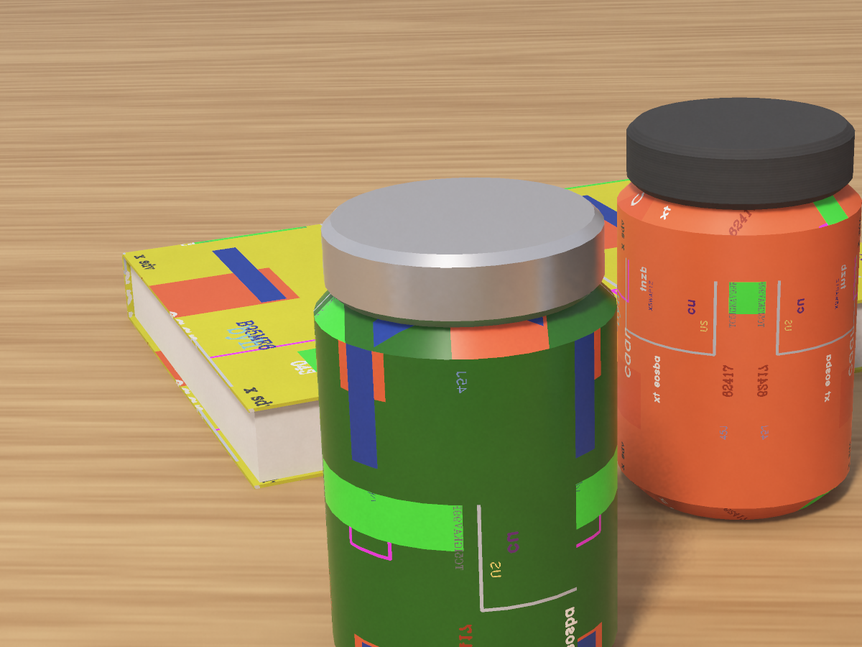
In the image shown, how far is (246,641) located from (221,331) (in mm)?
146

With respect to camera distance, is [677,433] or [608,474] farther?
[677,433]

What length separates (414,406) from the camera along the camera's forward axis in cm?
37.2

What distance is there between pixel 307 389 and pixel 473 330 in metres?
0.150

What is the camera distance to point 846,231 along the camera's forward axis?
0.460 m

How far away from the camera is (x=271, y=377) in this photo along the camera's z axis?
1.710 feet

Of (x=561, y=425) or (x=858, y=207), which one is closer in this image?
(x=561, y=425)

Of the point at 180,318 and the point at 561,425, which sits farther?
the point at 180,318

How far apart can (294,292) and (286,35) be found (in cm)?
52.6

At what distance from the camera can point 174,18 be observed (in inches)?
45.33

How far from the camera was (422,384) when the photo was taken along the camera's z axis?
370mm

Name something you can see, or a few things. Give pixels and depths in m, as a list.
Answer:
- jar (737, 305): 0.455 m

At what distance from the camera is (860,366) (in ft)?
1.881

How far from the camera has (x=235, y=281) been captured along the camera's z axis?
601 millimetres

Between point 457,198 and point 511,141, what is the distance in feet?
1.472

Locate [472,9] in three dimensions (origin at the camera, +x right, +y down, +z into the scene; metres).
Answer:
(0.025, -0.190, 1.144)

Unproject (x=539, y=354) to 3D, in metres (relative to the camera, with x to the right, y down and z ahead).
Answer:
(0.021, 0.006, 0.370)

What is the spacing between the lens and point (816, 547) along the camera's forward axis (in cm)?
46.5
